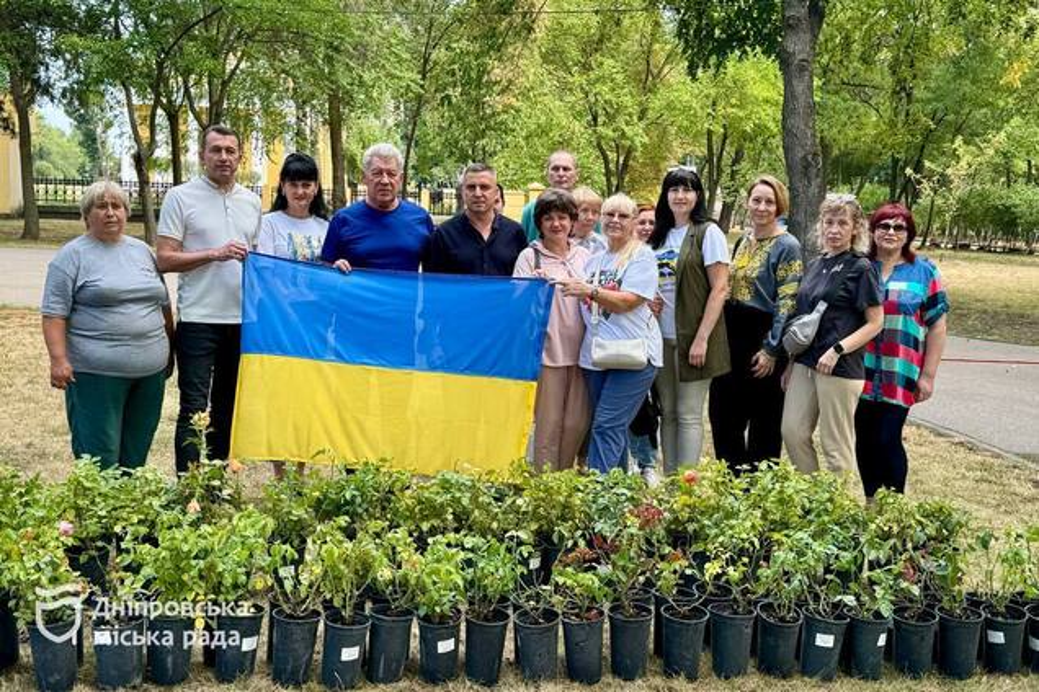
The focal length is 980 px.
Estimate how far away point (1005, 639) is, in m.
4.098
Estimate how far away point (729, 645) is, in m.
3.982
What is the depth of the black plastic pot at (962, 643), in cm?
405.9
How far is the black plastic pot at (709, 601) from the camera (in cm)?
424.2
